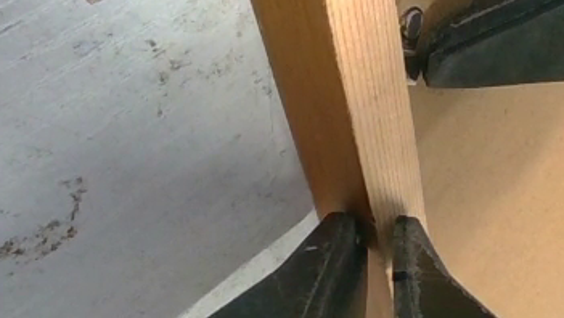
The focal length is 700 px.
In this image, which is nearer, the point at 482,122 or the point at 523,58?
the point at 523,58

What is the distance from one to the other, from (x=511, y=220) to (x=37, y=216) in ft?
0.496

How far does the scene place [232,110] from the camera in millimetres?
130

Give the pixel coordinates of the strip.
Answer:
[380, 230]

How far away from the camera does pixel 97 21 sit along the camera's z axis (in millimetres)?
106

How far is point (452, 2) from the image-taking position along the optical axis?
149 mm

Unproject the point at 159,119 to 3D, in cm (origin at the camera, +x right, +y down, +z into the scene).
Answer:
(-2.0, -0.7, 12.0)

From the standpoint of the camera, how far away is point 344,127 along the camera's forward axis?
0.414 feet

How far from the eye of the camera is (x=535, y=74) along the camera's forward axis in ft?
0.473

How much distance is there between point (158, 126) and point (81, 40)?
0.068 feet

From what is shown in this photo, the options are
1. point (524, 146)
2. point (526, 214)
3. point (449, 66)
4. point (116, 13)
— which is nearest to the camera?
point (116, 13)

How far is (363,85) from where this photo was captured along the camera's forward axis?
12.2 cm

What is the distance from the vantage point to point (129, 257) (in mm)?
129

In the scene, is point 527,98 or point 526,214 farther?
point 526,214

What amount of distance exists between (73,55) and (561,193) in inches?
7.20

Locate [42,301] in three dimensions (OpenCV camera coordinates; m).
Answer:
(-0.038, 0.023, 0.121)

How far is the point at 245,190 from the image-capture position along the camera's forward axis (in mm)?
141

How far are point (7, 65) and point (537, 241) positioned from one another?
19.1 cm
